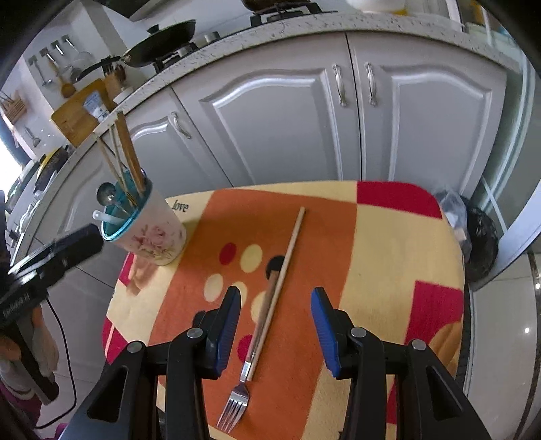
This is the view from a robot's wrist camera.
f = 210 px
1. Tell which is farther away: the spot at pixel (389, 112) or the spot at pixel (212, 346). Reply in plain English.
Between the spot at pixel (389, 112) and the spot at pixel (212, 346), the object deeper in the scene is the spot at pixel (389, 112).
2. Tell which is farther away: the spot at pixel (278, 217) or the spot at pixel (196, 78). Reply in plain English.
Between the spot at pixel (278, 217) and the spot at pixel (196, 78), the object deeper in the scene is the spot at pixel (196, 78).
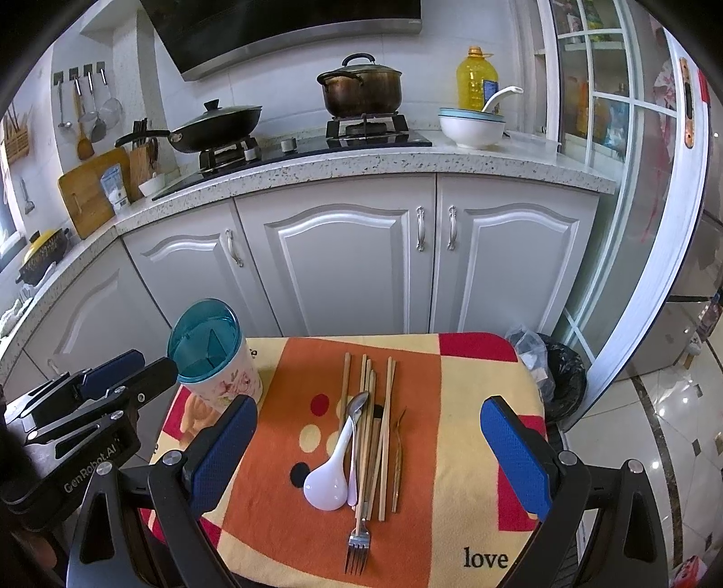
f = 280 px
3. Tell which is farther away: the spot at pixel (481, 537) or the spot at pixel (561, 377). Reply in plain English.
Between the spot at pixel (481, 537) and the spot at pixel (561, 377), the object deeper in the scene is the spot at pixel (561, 377).
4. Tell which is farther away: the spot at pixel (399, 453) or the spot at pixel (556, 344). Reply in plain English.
Between the spot at pixel (399, 453) and the spot at pixel (556, 344), the object deeper in the scene is the spot at pixel (556, 344).
